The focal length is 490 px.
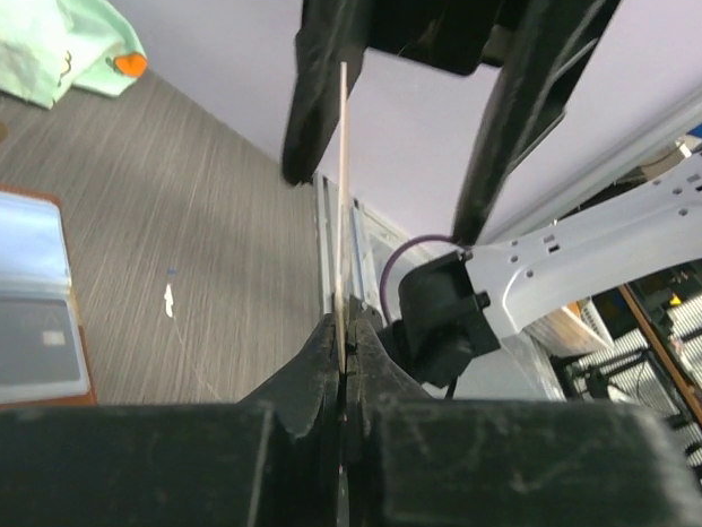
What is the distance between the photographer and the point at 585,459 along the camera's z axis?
3.2 cm

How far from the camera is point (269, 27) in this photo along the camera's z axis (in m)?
0.519

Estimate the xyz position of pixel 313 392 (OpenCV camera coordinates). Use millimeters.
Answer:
(-6, 23, 85)

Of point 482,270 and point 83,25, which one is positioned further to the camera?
point 83,25

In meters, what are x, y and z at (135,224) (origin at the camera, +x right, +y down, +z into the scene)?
(-0.167, -0.030, 0.378)

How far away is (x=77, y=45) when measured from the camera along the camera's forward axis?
39.8 centimetres

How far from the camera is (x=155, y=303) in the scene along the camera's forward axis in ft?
1.145

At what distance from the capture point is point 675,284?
3.393 metres

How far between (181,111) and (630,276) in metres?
0.451

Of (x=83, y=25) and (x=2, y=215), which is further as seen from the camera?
(x=83, y=25)

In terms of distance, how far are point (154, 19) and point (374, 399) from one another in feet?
1.777

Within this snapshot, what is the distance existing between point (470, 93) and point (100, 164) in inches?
17.05

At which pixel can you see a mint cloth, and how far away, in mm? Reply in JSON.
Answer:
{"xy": [17, 37], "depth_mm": 346}

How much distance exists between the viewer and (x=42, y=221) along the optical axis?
30.5cm

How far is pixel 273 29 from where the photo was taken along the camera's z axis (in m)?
0.520

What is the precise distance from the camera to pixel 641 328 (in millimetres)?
2943

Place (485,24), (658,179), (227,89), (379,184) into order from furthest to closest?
(379,184)
(227,89)
(658,179)
(485,24)

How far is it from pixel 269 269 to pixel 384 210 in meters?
0.304
